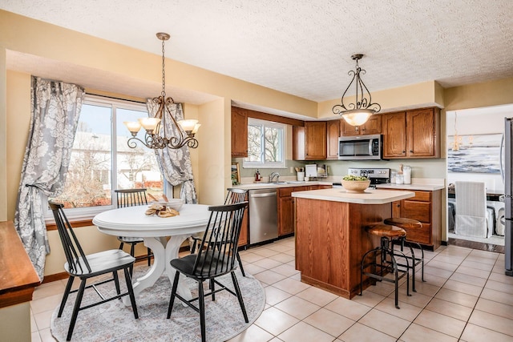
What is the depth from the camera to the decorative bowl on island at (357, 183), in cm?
293.6
